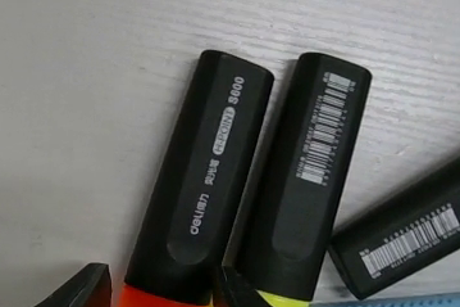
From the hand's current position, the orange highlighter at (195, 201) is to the right.
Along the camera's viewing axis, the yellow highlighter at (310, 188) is six inches out.
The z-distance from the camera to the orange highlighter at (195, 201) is six inches.
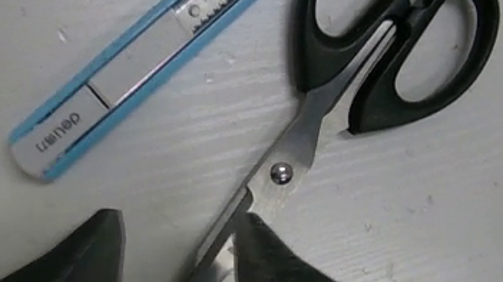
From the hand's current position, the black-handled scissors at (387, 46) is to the right.
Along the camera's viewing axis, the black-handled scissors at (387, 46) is seven inches out.
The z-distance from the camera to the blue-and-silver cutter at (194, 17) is seven inches.
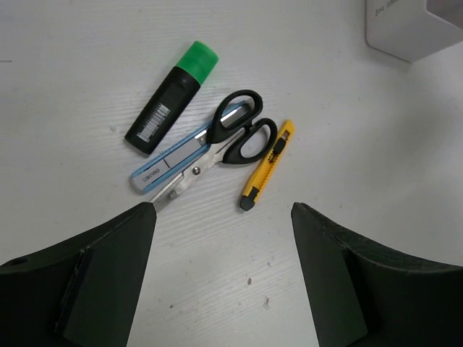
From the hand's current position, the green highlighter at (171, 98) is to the left.
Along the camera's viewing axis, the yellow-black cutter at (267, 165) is ten inches out.
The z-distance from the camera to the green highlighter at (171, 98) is nine inches.
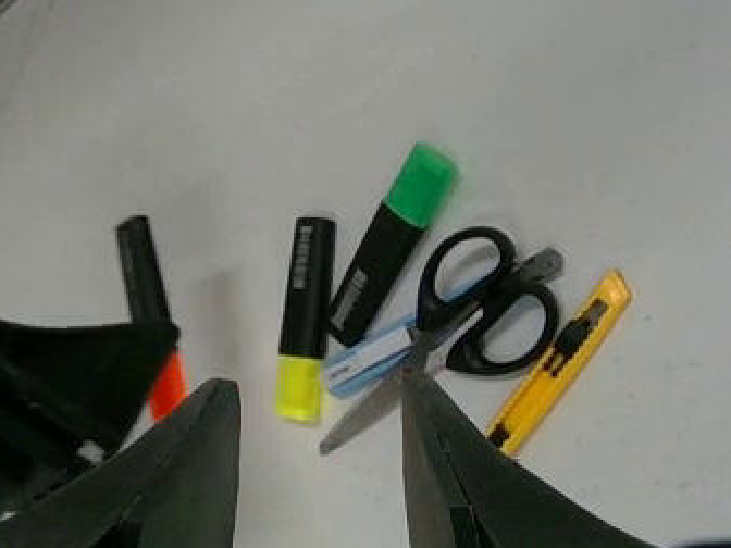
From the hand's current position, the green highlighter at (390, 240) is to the right.
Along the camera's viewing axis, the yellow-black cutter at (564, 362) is fourteen inches out.
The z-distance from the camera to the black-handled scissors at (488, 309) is fourteen inches.
